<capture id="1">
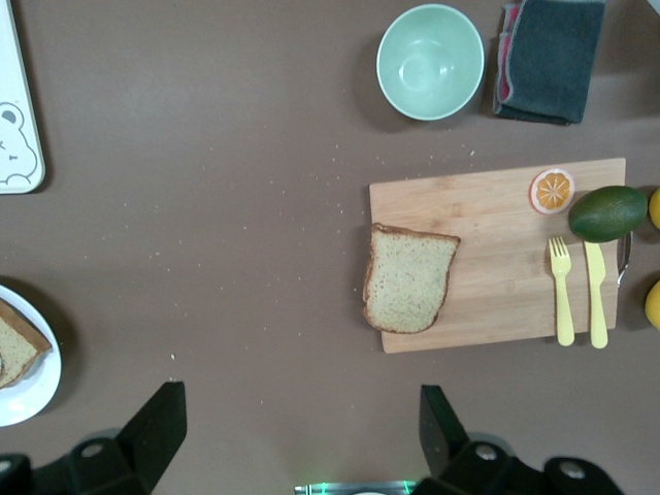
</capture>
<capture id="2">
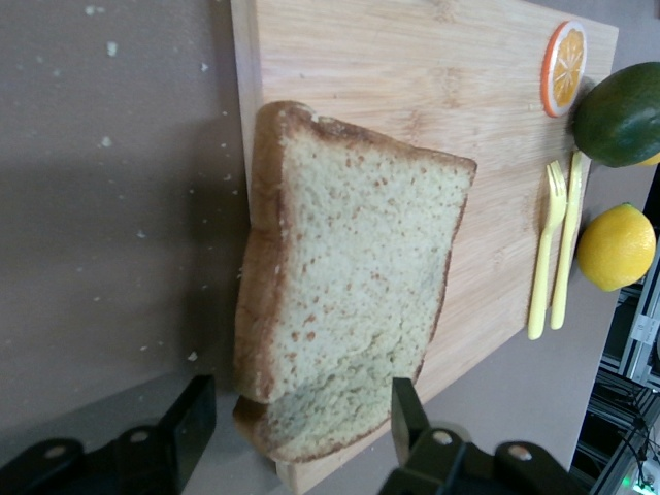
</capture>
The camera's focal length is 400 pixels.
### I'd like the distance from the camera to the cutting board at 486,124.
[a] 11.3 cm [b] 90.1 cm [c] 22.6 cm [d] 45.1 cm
c

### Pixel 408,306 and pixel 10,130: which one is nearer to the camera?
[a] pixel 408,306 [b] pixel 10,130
b

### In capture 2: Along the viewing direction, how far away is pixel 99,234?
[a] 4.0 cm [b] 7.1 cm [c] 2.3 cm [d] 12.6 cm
d

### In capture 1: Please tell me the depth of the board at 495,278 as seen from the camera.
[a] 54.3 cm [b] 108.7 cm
a

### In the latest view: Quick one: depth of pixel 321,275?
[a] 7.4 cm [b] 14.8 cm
b

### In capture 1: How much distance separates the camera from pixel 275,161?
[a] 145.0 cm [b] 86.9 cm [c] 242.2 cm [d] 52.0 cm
d

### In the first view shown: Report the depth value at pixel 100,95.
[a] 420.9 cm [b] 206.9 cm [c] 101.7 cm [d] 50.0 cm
d

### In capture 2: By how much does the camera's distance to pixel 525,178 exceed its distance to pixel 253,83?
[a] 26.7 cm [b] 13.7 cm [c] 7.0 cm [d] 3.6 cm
b

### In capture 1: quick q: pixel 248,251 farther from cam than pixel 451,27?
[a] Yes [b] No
a

